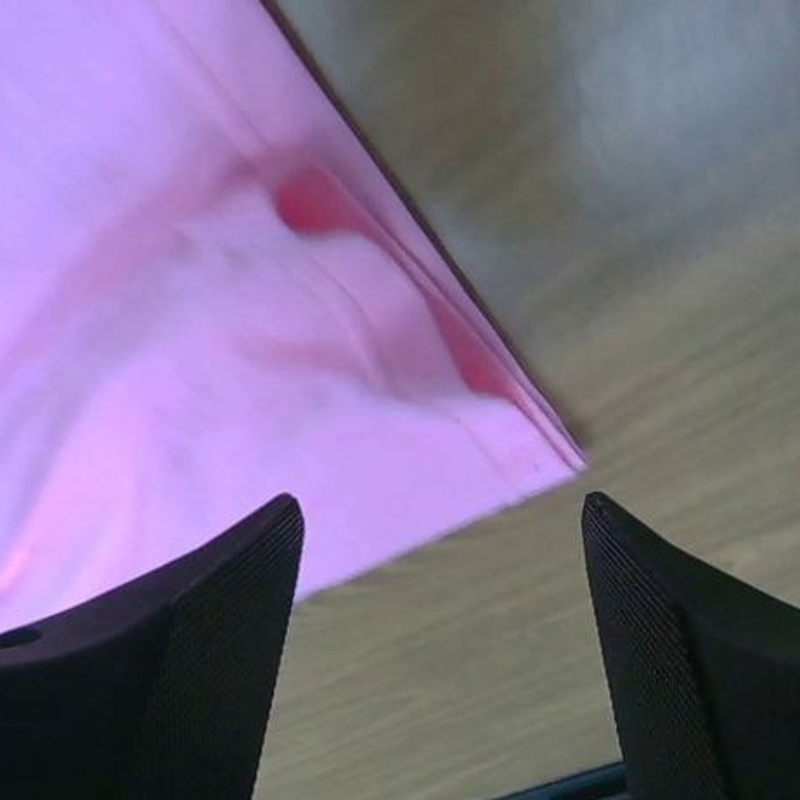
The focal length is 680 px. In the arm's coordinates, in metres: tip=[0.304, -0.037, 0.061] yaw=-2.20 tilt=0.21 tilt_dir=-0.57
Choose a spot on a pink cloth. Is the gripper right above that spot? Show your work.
Pink cloth: pixel (186, 316)
Spot straight below the gripper: (444, 380)
Offset right in the picture ≈ -0.066 m
Offset up in the picture ≈ 0.021 m
Picture right, in the arm's axes = (cos(yaw), sin(yaw)) = (cos(-2.20), sin(-2.20)) = (-0.589, -0.808)
Picture up, in the arm's axes = (-sin(yaw), cos(yaw)) = (0.808, -0.589)
Move = offset right × picture right + offset up × picture up = -0.066 × (-0.589, -0.808) + 0.021 × (0.808, -0.589) = (0.056, 0.041) m
Target = tip + move = (0.304, -0.037) + (0.056, 0.041) = (0.360, 0.004) m
Length of the move = √(0.056² + 0.041²) = 0.069 m
Lined up (within 0.02 m)? 0.069 ≥ 0.02, so no
